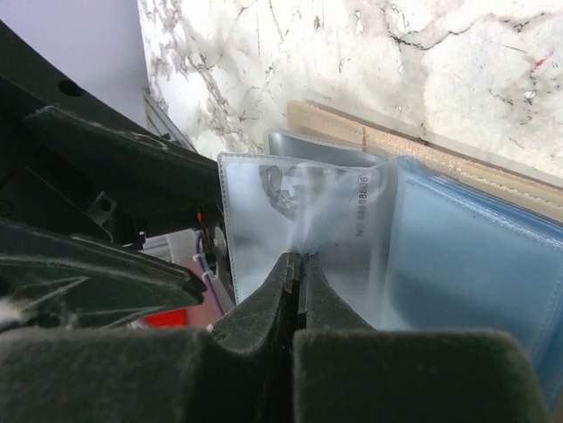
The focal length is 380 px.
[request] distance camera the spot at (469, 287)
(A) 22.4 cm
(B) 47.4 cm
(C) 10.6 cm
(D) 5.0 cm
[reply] (C)
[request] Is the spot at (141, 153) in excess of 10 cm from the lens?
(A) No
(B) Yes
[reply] (B)
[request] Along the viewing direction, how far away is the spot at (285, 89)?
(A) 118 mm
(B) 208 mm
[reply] (B)
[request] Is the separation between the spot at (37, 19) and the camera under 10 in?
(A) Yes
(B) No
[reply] (B)
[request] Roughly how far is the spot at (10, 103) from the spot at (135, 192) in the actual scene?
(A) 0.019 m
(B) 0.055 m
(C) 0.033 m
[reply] (B)
